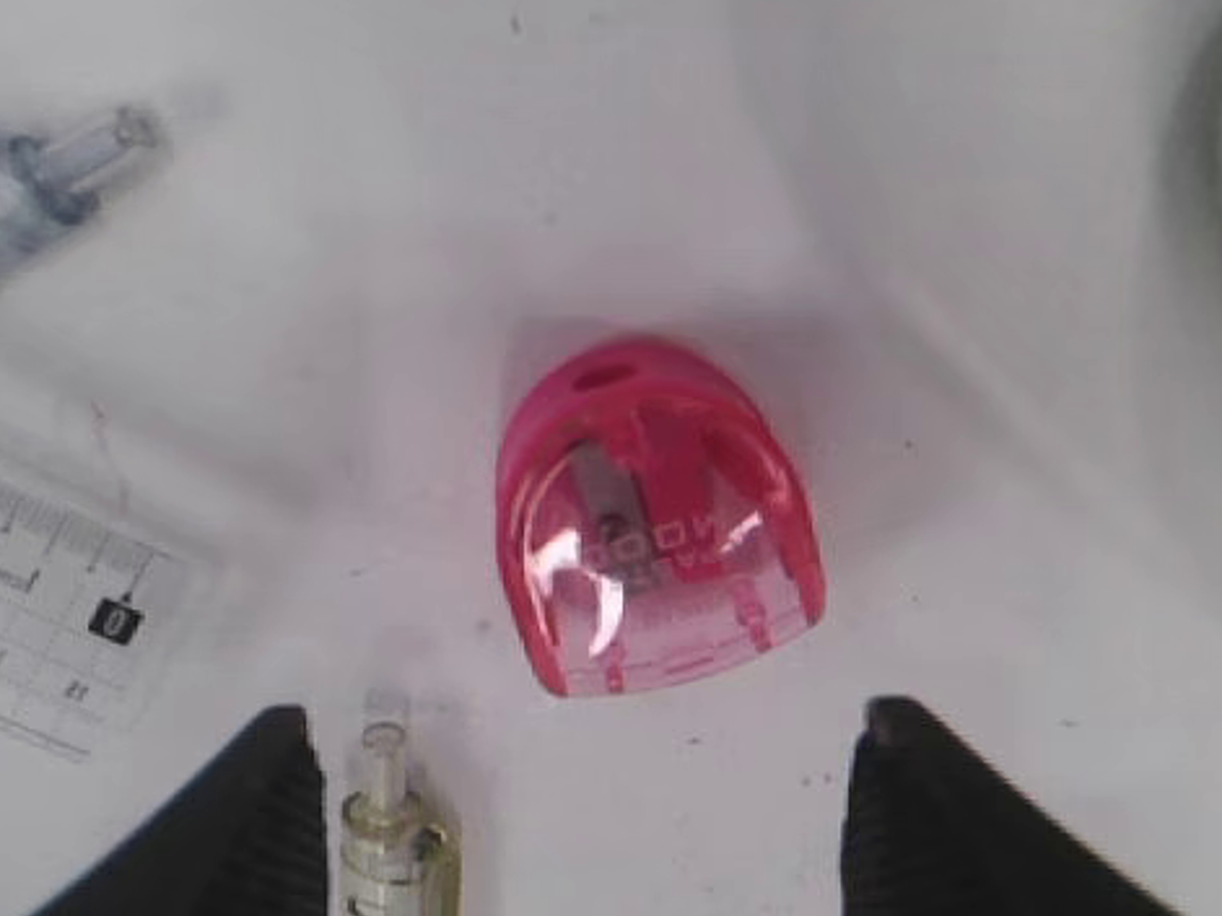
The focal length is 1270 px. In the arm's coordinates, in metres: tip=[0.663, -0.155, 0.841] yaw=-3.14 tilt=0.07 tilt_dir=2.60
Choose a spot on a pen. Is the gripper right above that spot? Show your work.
Pen: pixel (400, 865)
Going straight down, the gripper lands at: (562, 590)
Error right in the image ≈ -0.021 m
Error up in the image ≈ -0.044 m
Image right, in the arm's axes = (cos(yaw), sin(yaw)) = (cos(-3.14), sin(-3.14)) = (-1.000, -0.002)
Image up, in the arm's axes = (-sin(yaw), cos(yaw)) = (0.002, -1.000)
Move = error right × image right + error up × image up = -0.021 × (-1.000, -0.002) + (-0.044) × (0.002, -1.000) = (0.021, 0.044) m
Goal = tip + move = (0.663, -0.155) + (0.021, 0.044) = (0.684, -0.111) m
Length of the move = √(0.021² + 0.044²) = 0.049 m
Lined up (within 0.02 m)? 0.049 ≥ 0.02, so no
